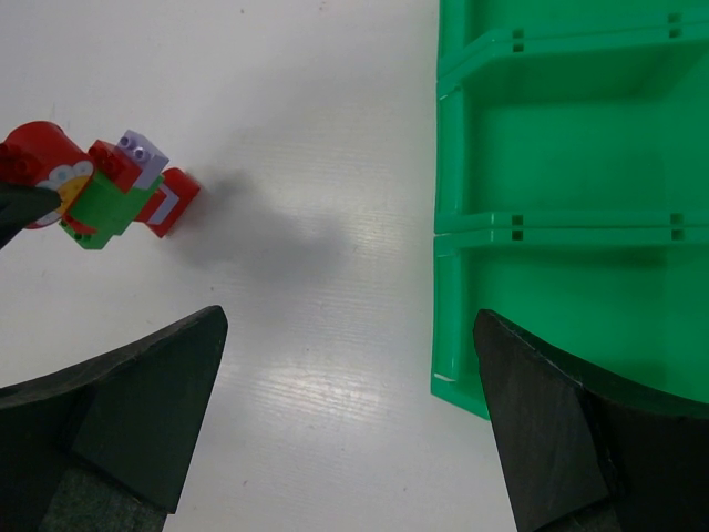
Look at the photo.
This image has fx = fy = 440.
> Find the real distance, not the image one, between the surface at (191, 380) and the tray at (576, 144).
About 32.2 cm
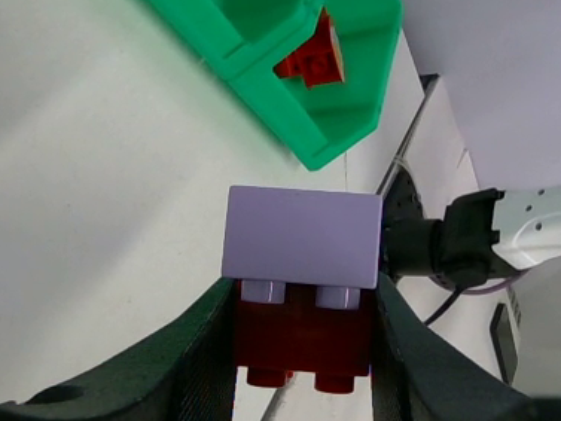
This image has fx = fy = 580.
> Find the real distance, not the image one, between the red brick at (302, 341) and the purple brick at (302, 237).
About 2.3 cm
